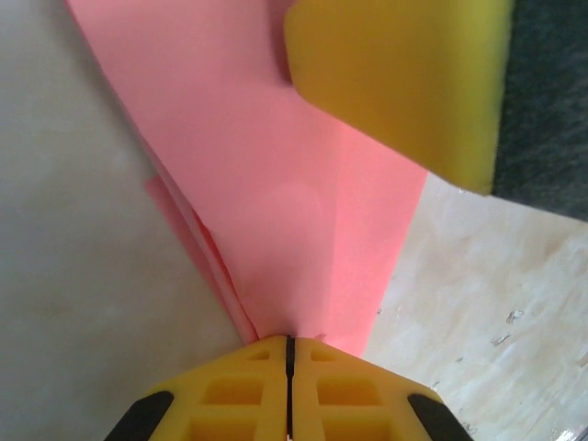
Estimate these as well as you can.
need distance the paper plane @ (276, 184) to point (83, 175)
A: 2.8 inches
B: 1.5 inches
B
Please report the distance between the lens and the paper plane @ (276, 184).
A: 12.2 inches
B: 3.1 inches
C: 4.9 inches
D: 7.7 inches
B
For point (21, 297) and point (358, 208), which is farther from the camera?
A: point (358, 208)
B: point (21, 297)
A
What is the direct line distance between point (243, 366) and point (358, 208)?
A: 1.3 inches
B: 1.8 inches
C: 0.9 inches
B
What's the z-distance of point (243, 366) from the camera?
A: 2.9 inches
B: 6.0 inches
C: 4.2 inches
A
